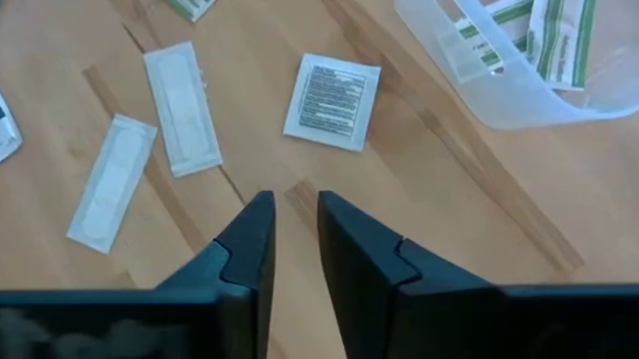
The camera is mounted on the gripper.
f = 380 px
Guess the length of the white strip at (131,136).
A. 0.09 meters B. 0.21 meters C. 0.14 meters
A
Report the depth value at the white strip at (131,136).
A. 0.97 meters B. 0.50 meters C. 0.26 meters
C
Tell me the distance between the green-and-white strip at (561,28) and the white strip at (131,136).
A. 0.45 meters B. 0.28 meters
B
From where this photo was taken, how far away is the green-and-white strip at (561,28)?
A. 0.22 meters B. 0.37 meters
A
